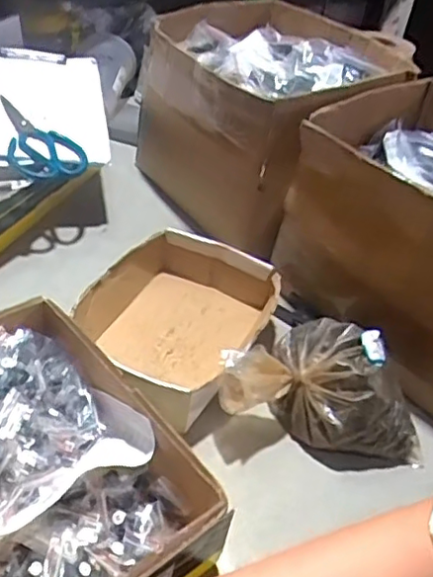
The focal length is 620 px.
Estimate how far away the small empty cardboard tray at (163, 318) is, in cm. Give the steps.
Opposite edges: (273, 266), (159, 411)
Actual size ~ 21.8 cm
Apparent size = sqrt((273 - 159)**2 + (411 - 266)**2) = 184 px
Distance = focal length * actual size / apparent size = 620 * 21.8 / 184 = 73.5 cm
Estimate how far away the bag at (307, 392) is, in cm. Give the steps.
Opposite edges: (219, 384), (416, 431)
Actual size ~ 21.5 cm
Apparent size = sqrt((416 - 219)**2 + (431 - 384)**2) = 203 px
Distance = focal length * actual size / apparent size = 620 * 21.5 / 203 = 65.7 cm
